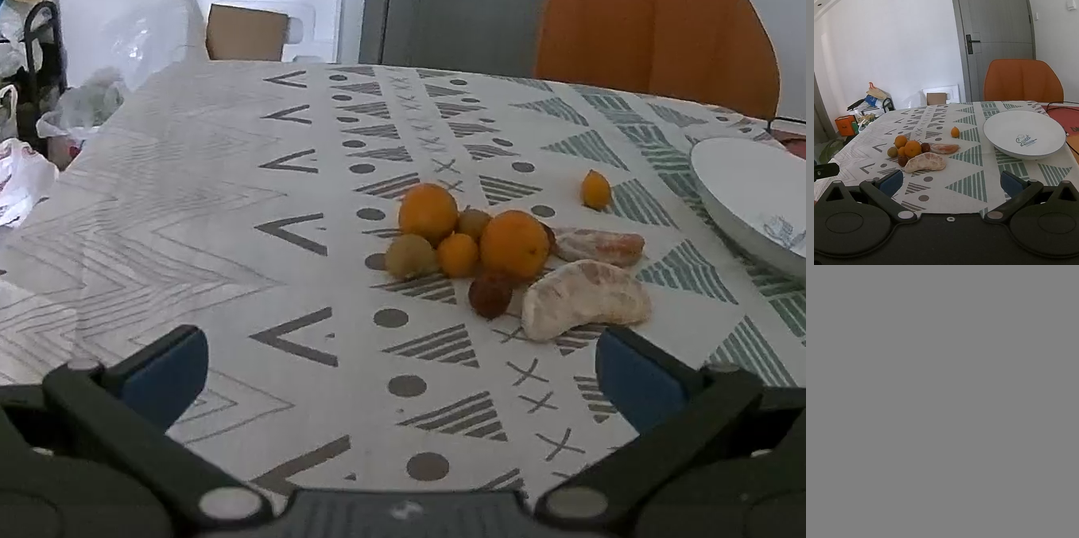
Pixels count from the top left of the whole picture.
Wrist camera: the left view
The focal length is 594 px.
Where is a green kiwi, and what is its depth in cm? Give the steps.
Position in the image: (409, 257)
Endpoints: (384, 261), (434, 251)
Span in pixels = sqrt((434 - 384)^2 + (261 - 251)^2) = 51 px
Physical span: about 2.9 cm
Depth = focal length * physical span / span in pixels = 594 * 2.9 / 51 = 33.8 cm
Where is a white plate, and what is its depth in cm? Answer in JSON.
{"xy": [789, 212], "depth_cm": 45.9}
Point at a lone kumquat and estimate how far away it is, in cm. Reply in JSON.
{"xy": [595, 189], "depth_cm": 43.0}
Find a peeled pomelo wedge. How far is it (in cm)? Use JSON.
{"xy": [587, 300], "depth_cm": 32.5}
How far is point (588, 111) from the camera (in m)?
0.587
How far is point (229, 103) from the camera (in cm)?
51.9
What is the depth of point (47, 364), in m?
0.243
